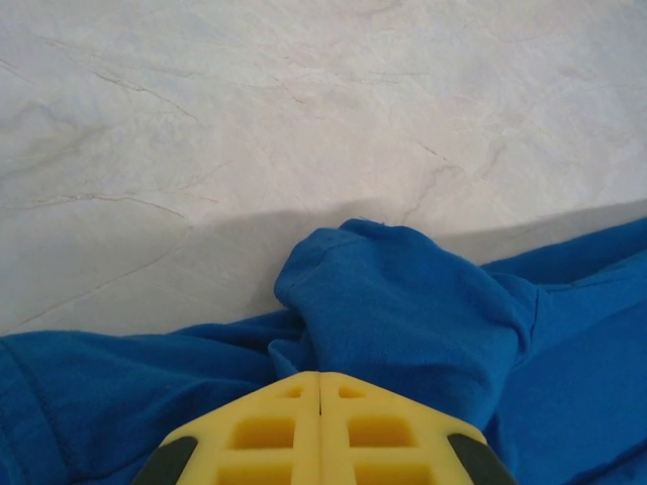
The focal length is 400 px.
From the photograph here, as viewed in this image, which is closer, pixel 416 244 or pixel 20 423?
pixel 20 423

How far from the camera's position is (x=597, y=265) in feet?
0.883

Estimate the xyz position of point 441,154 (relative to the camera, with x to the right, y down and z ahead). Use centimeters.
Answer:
(8.1, -5.9, 26.0)

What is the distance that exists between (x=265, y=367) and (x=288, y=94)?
15.2 centimetres

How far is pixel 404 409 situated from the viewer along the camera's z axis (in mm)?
71

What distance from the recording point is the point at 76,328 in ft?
0.524

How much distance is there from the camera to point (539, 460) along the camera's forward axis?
0.218m

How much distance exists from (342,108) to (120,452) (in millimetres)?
205

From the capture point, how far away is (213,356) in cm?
16.5

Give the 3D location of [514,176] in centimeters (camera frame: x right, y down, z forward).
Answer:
(14.0, -4.8, 28.0)

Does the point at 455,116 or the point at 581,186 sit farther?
the point at 581,186

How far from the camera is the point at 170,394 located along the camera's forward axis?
14.8 cm

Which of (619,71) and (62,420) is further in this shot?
(619,71)

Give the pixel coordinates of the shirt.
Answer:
(404, 313)

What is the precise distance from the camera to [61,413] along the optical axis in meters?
0.140

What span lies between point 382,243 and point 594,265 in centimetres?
18.1

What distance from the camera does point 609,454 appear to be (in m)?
0.239

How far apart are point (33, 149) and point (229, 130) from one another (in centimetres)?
8.8
